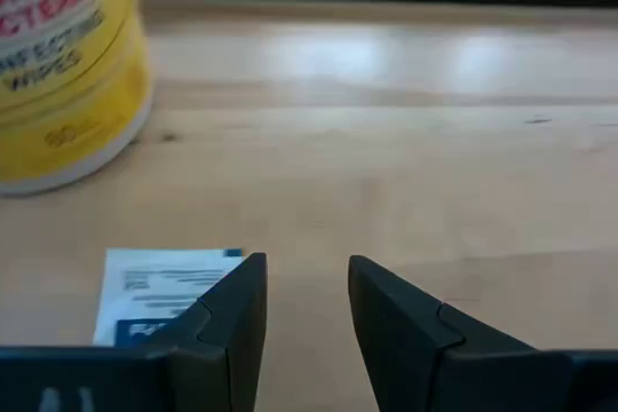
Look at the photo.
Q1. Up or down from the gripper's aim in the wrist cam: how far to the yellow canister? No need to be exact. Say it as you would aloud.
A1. up by six centimetres

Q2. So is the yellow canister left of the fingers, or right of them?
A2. left

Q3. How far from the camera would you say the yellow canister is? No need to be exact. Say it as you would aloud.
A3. eleven centimetres

